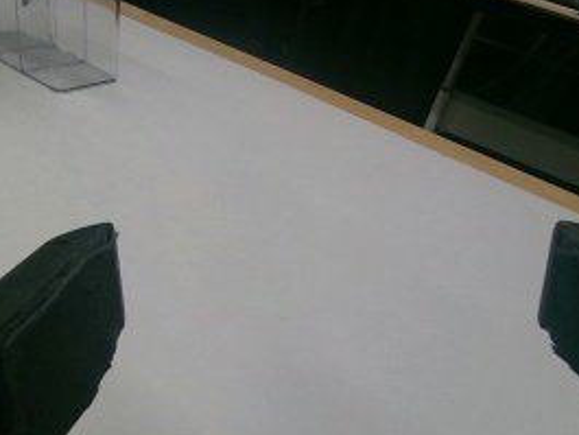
Give an estimate of the distance between the organiser near [38, 16] and pixel [282, 396]. I need it in centimeters.
=> 31cm
Could you estimate how far the organiser near [38, 16] is from the camera (centimeters)?
=> The camera is 33cm from the organiser near [38, 16].
Of pixel [282, 396] and pixel [483, 250], which lies nearer to the camera?
=> That would be pixel [282, 396].
distance camera pixel [361, 407]
I need it in centimeters.
=> Roughly 19cm from the viewpoint.
Give me the depth of pixel [145, 178]. I need it in centimeters.
=> 29cm.
How much is the distance from pixel [145, 178] to pixel [326, 401] (centimeters)?
=> The distance is about 17cm.
